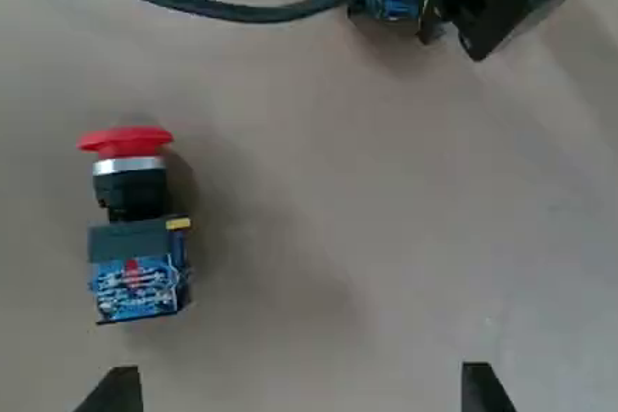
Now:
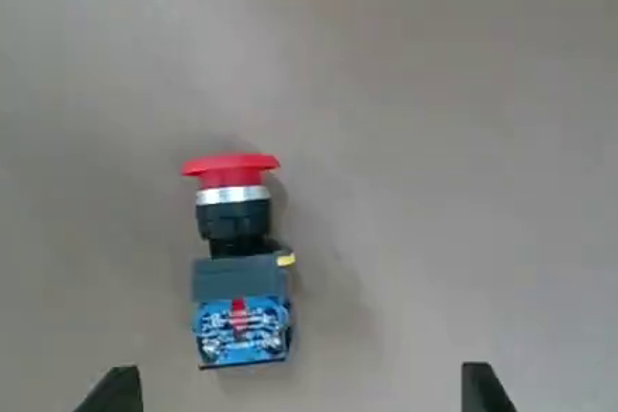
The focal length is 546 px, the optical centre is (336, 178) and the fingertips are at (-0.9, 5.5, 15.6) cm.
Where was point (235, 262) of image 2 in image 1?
[128, 227]
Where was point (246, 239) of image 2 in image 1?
[141, 205]
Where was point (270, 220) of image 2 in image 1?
[166, 186]
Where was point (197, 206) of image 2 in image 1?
[94, 175]
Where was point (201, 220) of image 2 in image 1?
[97, 188]
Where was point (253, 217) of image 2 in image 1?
[148, 186]
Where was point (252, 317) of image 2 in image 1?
[144, 275]
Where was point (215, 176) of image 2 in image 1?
[110, 149]
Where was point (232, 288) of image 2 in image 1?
[126, 250]
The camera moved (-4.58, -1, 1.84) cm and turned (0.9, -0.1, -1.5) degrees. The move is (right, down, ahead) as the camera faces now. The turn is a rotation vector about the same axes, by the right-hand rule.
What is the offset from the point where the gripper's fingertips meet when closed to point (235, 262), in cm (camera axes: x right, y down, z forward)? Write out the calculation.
In image 1: (128, 227)
Lens distortion: small
With the camera's turn undone = (128, 227) rotated by (-0.9, 0.1, 1.5) degrees = (127, 230)
Disparity in x = 127 - 235 = -108 px
Pixels from centre = 127 - 336 = -209 px
Depth = (focal length * move right - pixels from centre * move ahead) / disparity = (546 * (-4.58) - (-209) * 1.84) / (-108) = (-2500.68 - (-384.56)) / (-108) = -2116.12 / (-108) = 19.6 cm
Right of the camera = (x - centre x) * depth / focal length = (235 - 336) * 19.6 / 546 = -3.6 cm
Down from the camera = (y - centre y) * depth / focal length = (262 - 178) * 19.6 / 546 = 3.0 cm
Offset = (right, down, depth) - fingertips = (-3.6, 3.0, 19.6) - (-0.9, 5.5, 15.6) = (-2.7, -2.5, 4.0) cm
If I closed now, would that point be between the fingertips? no
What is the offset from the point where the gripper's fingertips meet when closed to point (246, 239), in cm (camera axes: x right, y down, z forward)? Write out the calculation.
In image 1: (141, 205)
Lens distortion: small
With the camera's turn undone = (141, 205) rotated by (-0.9, 0.1, 1.5) degrees = (141, 208)
Disparity in x = 141 - 246 = -105 px
Pixels from centre = 141 - 336 = -195 px
Depth = (focal length * move right - pixels from centre * move ahead) / disparity = (546 * (-4.58) - (-195) * 1.84) / (-105) = (-2500.68 - (-358.8)) / (-105) = -2141.88 / (-105) = 20.4 cm
Right of the camera = (x - centre x) * depth / focal length = (246 - 336) * 20.4 / 546 = -3.4 cm
Down from the camera = (y - centre y) * depth / focal length = (239 - 178) * 20.4 / 546 = 2.3 cm
Offset = (right, down, depth) - fingertips = (-3.4, 2.3, 20.4) - (-0.9, 5.5, 15.6) = (-2.5, -3.2, 4.8) cm
If I closed now, would that point be between the fingertips? no
